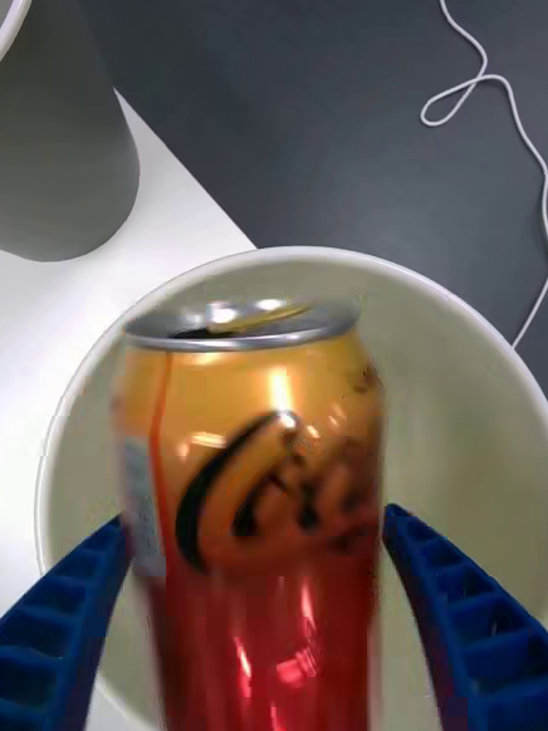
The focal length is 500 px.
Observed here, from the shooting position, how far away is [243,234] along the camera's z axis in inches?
17.35

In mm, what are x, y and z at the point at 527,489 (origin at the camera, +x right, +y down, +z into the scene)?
(110, 54, 215)

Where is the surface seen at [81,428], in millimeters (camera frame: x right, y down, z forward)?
(-81, 27, 204)

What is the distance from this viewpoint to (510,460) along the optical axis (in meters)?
0.23

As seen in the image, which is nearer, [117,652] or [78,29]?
[117,652]

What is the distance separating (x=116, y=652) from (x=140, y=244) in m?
0.34

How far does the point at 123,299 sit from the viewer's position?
0.44m

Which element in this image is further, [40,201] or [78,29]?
[40,201]

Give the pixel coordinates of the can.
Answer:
[252,525]

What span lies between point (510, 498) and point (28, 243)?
375 mm

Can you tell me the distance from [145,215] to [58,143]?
6.19 inches

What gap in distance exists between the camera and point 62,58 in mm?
253

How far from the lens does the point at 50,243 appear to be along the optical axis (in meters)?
0.40

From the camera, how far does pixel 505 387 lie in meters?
0.21

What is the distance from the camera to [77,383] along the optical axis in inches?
7.49

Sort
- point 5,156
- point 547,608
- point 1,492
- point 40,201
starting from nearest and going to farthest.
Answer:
point 547,608
point 5,156
point 40,201
point 1,492

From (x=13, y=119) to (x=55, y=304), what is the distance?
22.0 cm

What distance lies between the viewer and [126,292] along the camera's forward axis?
0.44m
